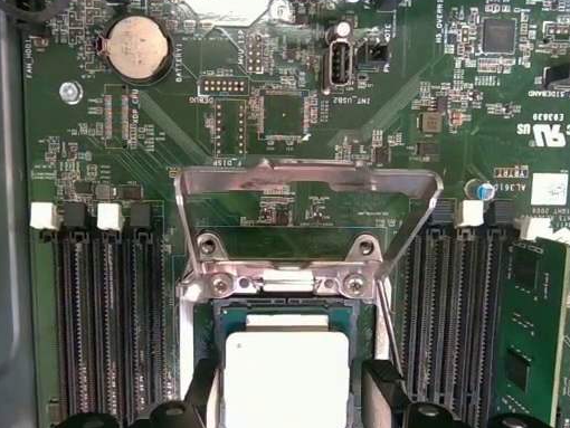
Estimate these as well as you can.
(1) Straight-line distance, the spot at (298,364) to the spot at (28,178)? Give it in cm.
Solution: 11.3 cm
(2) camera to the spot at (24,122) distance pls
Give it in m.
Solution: 0.147 m
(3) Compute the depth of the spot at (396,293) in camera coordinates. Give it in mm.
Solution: 162 mm
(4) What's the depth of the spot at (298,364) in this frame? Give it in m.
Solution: 0.153 m
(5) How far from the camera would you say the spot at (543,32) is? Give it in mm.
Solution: 157 mm
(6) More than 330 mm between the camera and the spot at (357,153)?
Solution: no
